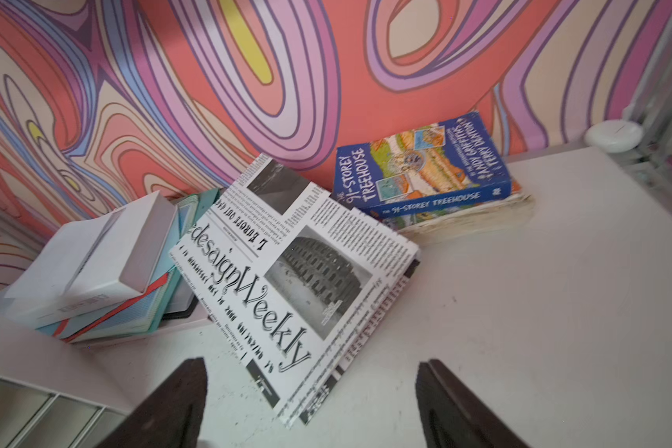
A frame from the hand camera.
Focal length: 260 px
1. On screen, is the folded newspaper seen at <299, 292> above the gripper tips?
yes
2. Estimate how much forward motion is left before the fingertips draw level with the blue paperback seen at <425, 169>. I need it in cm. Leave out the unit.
26.7
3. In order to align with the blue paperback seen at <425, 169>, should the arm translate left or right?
right
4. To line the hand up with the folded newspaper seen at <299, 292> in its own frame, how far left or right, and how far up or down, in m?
left: 0.019 / down: 0.086
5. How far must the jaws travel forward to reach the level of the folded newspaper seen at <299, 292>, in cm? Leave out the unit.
14.6
